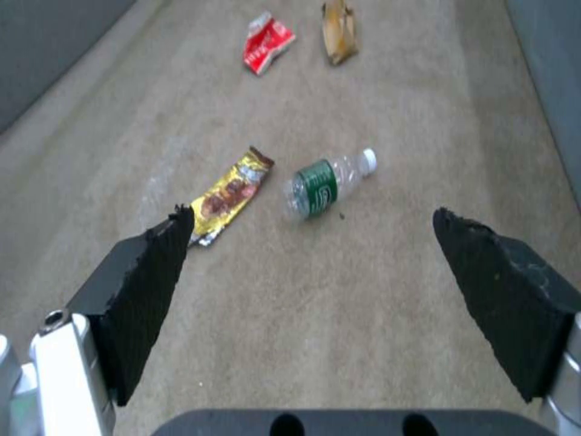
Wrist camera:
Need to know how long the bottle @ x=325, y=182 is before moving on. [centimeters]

Around 17.3 cm.

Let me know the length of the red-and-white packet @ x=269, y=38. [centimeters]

Around 14.6 cm.

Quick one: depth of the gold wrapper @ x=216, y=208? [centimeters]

Around 53.1 cm.

